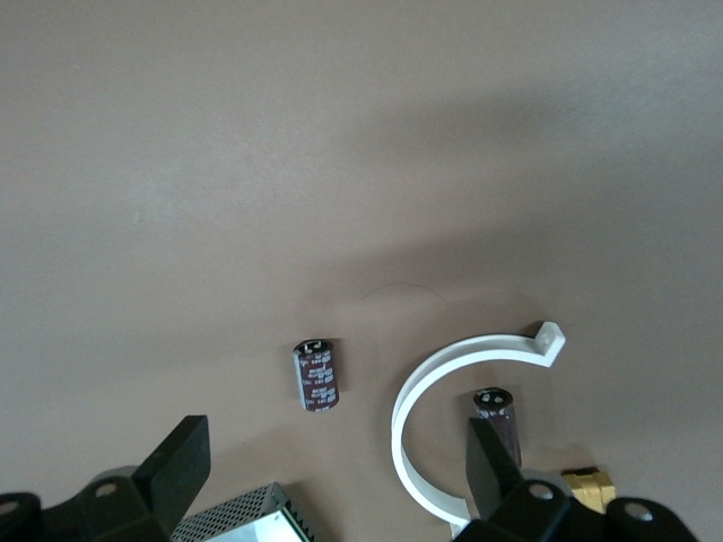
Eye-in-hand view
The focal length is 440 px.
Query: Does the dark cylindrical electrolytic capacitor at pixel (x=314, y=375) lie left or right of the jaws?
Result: left
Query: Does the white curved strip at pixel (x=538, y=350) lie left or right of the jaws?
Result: right
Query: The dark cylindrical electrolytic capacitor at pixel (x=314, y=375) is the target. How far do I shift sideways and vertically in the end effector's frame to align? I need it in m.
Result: left: 0.026 metres and down: 0.023 metres
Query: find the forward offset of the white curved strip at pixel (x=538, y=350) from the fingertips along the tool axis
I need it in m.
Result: 0.151 metres
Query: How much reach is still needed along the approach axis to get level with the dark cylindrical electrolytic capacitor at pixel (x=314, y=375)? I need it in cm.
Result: 15.0 centimetres
